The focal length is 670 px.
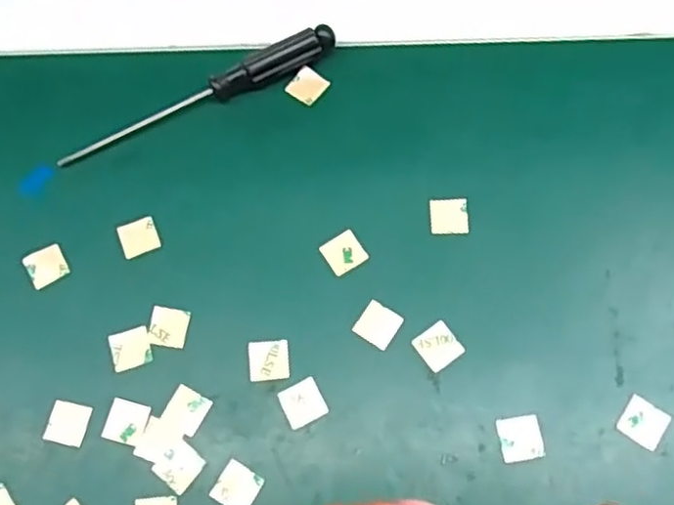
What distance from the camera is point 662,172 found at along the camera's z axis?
291 mm

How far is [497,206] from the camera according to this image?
0.934ft

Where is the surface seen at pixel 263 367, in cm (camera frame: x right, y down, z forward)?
(-2.9, 4.6, 26.7)

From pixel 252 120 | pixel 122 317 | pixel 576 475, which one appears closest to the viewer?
pixel 576 475

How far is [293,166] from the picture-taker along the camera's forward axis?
0.978 feet

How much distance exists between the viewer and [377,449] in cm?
25.4

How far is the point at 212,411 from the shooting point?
0.864ft

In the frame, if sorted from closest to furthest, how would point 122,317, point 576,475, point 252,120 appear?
1. point 576,475
2. point 122,317
3. point 252,120

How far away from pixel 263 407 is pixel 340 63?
0.159m

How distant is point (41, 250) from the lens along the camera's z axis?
0.937 feet

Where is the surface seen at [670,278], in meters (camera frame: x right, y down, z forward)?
(0.137, 0.011, 0.275)

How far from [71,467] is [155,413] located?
0.120 feet

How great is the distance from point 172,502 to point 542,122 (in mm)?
219

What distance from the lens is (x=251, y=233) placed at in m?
0.288

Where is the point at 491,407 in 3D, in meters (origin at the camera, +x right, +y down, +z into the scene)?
(0.059, 0.060, 0.257)

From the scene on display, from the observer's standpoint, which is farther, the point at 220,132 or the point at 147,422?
the point at 220,132

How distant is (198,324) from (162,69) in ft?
0.413

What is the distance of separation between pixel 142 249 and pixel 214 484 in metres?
0.102

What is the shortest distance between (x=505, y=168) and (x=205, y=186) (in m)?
0.131

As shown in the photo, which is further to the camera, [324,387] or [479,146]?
[479,146]

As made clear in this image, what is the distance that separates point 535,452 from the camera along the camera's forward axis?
25.1 centimetres

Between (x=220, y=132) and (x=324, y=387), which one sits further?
(x=220, y=132)

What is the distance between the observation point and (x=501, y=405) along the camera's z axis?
0.842 feet
